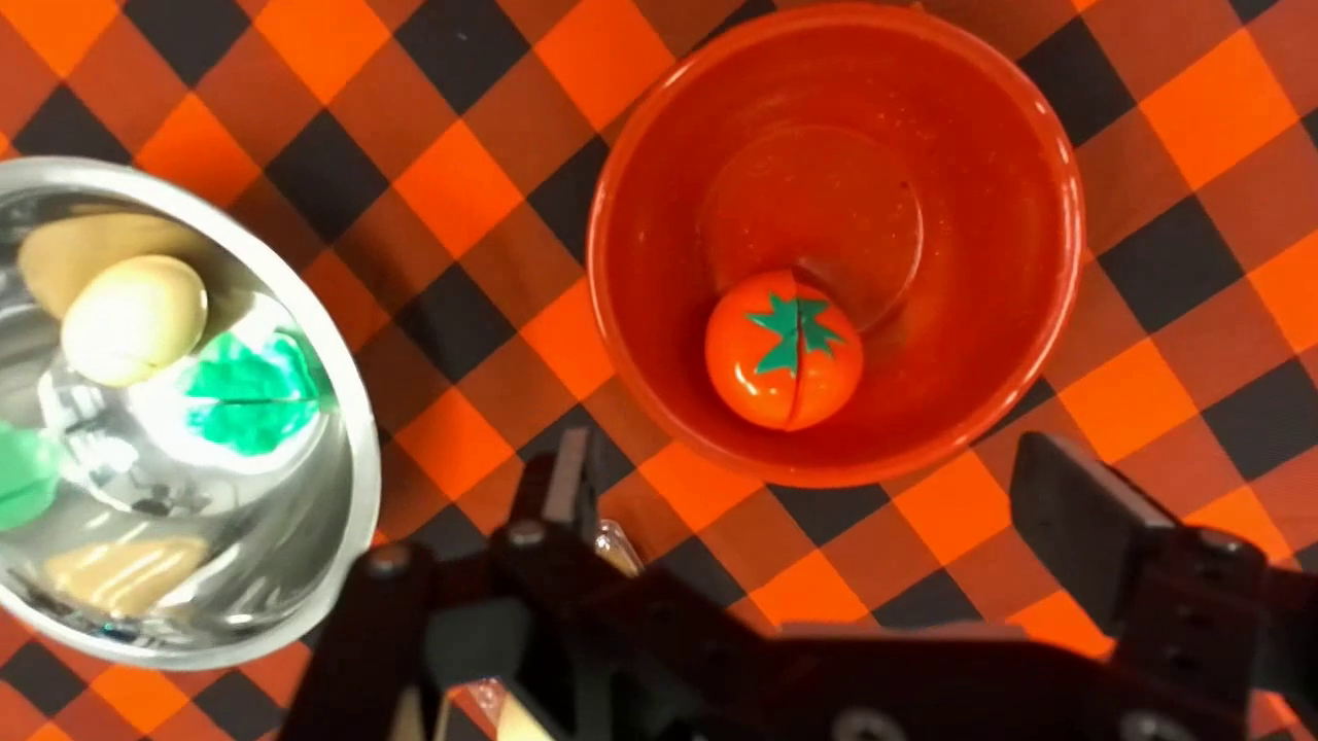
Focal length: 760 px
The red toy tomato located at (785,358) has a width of 5.9 cm.
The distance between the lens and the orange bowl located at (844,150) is 29.4 cm.
